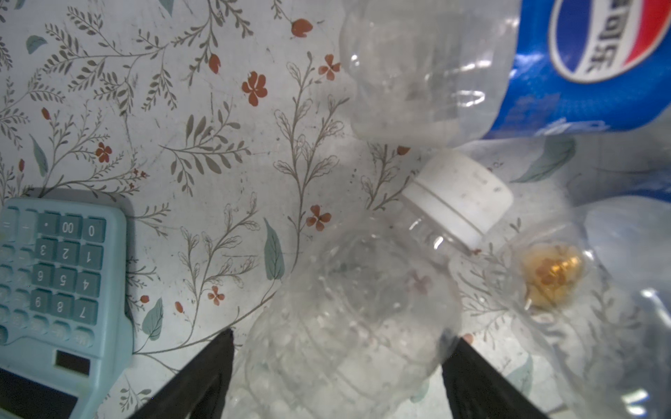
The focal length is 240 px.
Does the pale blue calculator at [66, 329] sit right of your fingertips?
no

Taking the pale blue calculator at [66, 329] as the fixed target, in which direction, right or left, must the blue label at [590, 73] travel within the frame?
left

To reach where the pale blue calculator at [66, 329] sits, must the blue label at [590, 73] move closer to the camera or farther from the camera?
farther

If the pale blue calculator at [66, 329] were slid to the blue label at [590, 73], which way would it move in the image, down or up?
up

